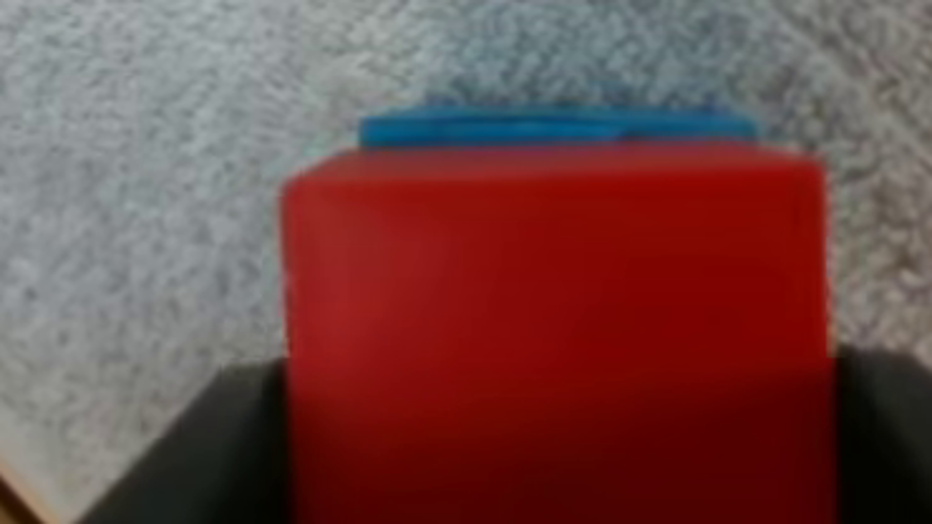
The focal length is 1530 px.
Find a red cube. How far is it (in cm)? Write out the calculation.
Location: (560, 369)
Endpoints: (294, 433), (833, 420)
Apparent span = √((833 - 294)² + (433 - 420)²) = 539 px
Real span ≈ 4.1 cm
Distance = focal length · real span / apparent span = 1530 · 4.1 / 539 = 11.6 cm
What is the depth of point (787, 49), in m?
0.182
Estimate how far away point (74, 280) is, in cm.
20.3
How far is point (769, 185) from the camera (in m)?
0.116
